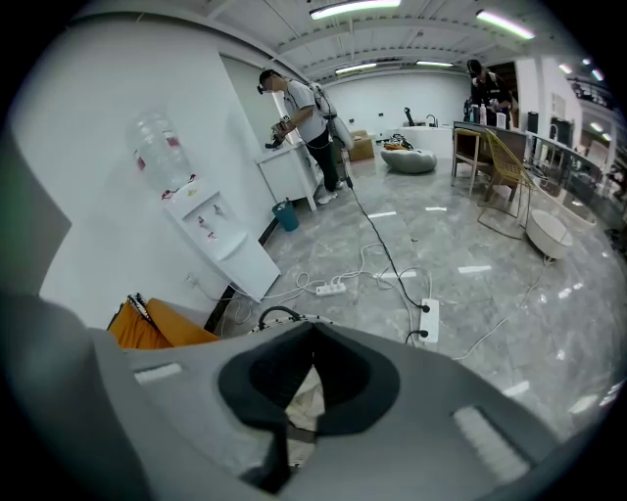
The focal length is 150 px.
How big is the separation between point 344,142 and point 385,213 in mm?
908

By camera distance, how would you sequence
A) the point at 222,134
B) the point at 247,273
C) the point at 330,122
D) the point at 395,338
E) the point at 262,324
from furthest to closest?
the point at 330,122
the point at 222,134
the point at 247,273
the point at 395,338
the point at 262,324

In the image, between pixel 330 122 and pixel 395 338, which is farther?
pixel 330 122

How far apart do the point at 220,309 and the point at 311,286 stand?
73.7cm

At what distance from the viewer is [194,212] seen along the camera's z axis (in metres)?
0.572

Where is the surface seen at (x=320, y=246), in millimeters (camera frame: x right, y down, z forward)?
(44, -32, 1211)

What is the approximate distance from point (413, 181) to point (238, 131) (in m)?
2.091

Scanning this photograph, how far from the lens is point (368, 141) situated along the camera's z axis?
2.691 metres

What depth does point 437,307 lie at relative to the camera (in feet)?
1.881

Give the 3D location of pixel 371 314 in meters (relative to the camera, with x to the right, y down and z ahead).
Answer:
(0.285, 0.328, 0.689)

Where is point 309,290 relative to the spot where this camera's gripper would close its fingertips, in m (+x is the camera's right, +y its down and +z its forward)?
(-0.034, 0.204, 0.820)

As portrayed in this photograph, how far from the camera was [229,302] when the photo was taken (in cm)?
106.7

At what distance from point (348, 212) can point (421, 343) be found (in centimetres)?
125.1

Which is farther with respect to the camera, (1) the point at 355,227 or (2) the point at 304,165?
(2) the point at 304,165

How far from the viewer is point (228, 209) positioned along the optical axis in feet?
2.359

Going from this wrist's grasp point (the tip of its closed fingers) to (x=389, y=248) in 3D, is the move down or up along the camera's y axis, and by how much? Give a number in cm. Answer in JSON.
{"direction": "up", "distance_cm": 6.7}

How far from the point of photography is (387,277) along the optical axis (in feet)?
2.654

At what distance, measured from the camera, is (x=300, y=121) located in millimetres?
1121

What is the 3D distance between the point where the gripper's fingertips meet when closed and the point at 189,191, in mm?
785

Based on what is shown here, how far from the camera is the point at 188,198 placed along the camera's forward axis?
535mm

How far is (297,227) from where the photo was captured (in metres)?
1.565

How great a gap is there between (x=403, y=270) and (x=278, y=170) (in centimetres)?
151.0

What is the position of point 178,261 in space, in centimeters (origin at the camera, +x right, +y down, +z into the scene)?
(-86.2, 7.4, 73.5)

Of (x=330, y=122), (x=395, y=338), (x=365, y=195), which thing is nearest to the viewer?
(x=395, y=338)

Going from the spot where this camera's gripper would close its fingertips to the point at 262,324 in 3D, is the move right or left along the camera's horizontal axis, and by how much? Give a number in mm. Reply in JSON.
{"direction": "left", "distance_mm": 146}

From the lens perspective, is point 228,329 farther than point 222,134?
No

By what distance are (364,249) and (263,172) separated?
1385 millimetres
